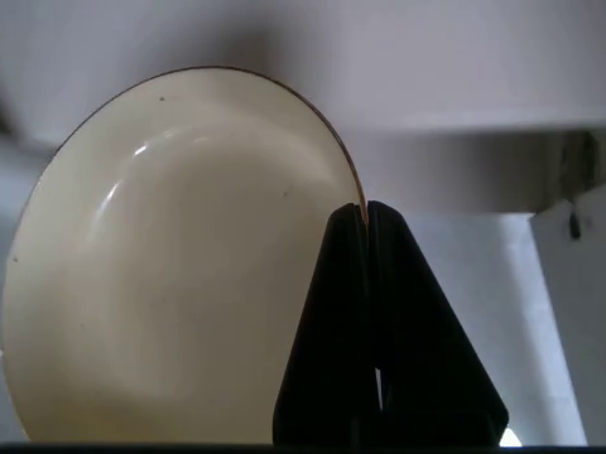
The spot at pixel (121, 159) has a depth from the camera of 182 mm.
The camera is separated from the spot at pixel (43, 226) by 179 mm.
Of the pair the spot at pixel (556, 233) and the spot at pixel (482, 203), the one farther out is the spot at pixel (482, 203).
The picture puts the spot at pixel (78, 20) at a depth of 273 mm.
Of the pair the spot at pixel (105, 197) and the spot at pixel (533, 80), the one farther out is the spot at pixel (533, 80).
